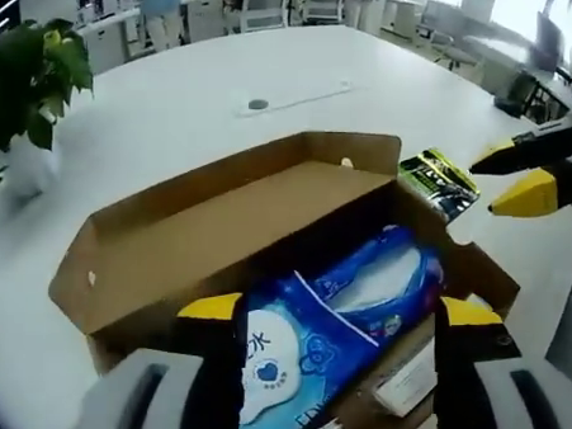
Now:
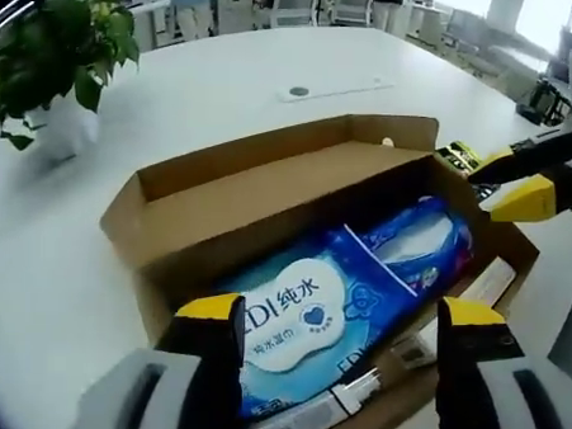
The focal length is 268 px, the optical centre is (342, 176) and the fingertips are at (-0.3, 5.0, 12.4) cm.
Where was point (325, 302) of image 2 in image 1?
[278, 357]
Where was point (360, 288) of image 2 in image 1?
[316, 340]
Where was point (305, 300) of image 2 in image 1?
[257, 355]
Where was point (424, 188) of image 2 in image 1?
[388, 216]
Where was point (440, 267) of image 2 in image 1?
[403, 314]
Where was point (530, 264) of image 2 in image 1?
[510, 302]
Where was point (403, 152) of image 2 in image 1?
[363, 178]
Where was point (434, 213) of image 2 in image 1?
[399, 245]
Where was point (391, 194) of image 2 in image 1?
[349, 229]
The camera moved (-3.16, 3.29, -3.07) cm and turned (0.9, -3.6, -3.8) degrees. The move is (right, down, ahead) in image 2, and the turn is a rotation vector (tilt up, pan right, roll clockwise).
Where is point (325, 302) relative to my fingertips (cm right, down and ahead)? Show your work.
Match in image 1: (278, 357)
Lens distortion: too large to triangulate
Depth by eye ≈ 18.6 cm
Right of the camera ≈ -1.3 cm
Down from the camera ≈ 9.5 cm
Offset = (right, down, depth) - fingertips = (-1.3, 9.5, 18.6) - (-0.3, 5.0, 12.4) = (-1.0, 4.5, 6.2) cm
Would closing now pinch that exact spot? no
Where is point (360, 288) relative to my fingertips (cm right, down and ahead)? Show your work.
Match in image 1: (316, 340)
Lens distortion: too large to triangulate
Depth by eye ≈ 20.0 cm
Right of the camera ≈ 1.5 cm
Down from the camera ≈ 8.9 cm
Offset = (right, down, depth) - fingertips = (1.5, 8.9, 20.0) - (-0.3, 5.0, 12.4) = (1.8, 3.9, 7.6) cm
Would closing now pinch that exact spot? no
